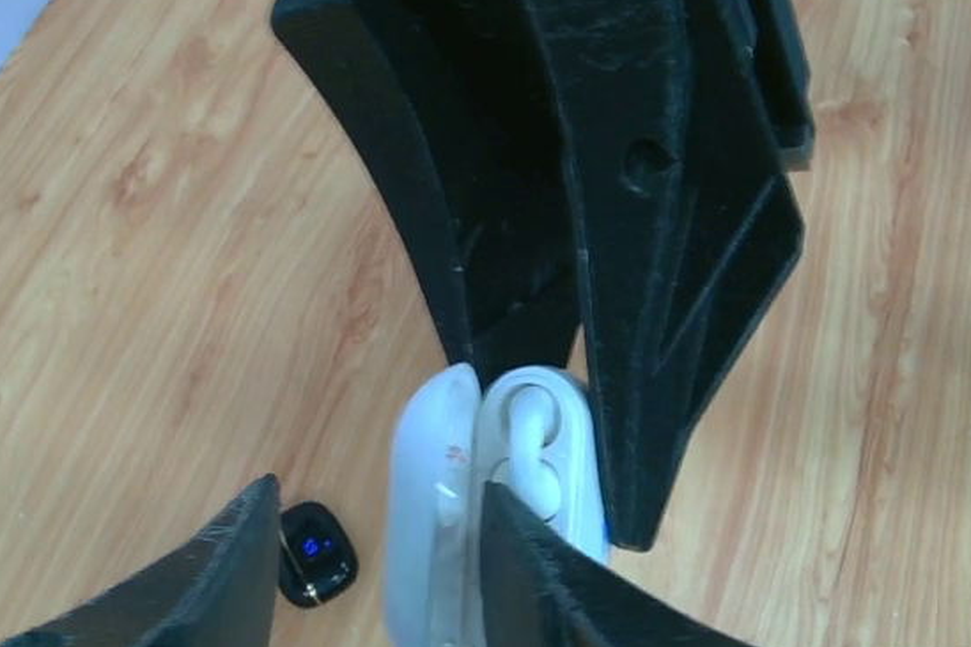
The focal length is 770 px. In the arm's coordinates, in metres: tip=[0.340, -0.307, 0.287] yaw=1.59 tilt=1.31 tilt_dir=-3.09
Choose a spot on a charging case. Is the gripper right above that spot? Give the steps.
Charging case: at (507, 435)
Where the gripper would land: (380, 497)
Gap right in the image ≈ 0.025 m
Gap up in the image ≈ 0.012 m
Image right, in the arm's axes = (cos(yaw), sin(yaw)) = (cos(1.59), sin(1.59)) = (-0.019, 1.000)
Image up, in the arm's axes = (-sin(yaw), cos(yaw)) = (-1.000, -0.019)
Move = gap right · image right + gap up · image up = 0.025 · (-0.019, 1.000) + 0.012 · (-1.000, -0.019) = (-0.012, 0.025) m
Goal = tip + move = (0.340, -0.307) + (-0.012, 0.025) = (0.328, -0.282) m
Length of the move = √((-0.012)² + 0.025²) = 0.028 m
Lined up (within 0.02 m)? 0.028 ≥ 0.02, so no
